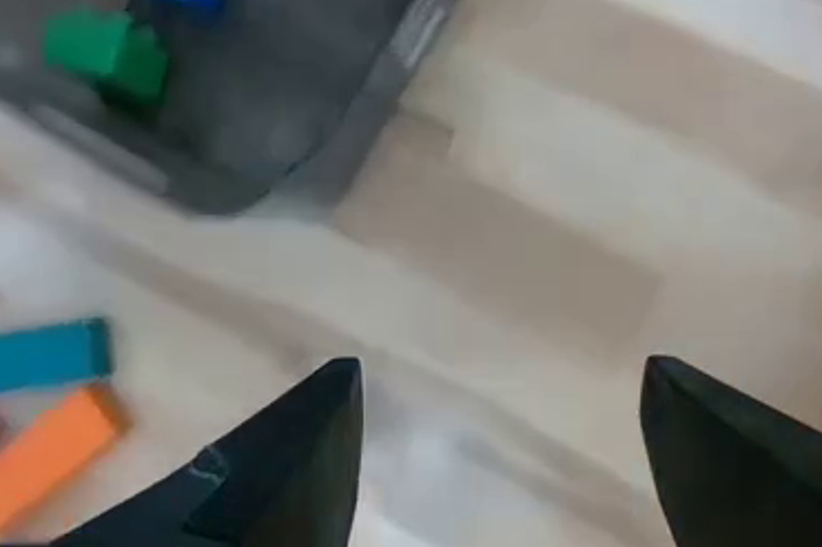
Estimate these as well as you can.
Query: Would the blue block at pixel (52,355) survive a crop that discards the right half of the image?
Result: yes
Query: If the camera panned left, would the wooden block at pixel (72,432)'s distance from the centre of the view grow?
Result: no
